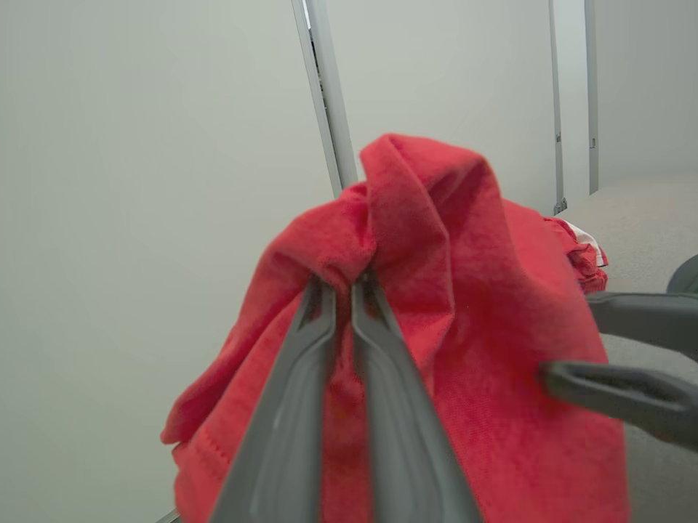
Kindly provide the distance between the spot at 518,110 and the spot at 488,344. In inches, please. 51.5 in.
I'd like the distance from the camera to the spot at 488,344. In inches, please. 4.3 in.
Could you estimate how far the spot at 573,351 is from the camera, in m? 0.105 m.
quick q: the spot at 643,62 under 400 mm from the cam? No.
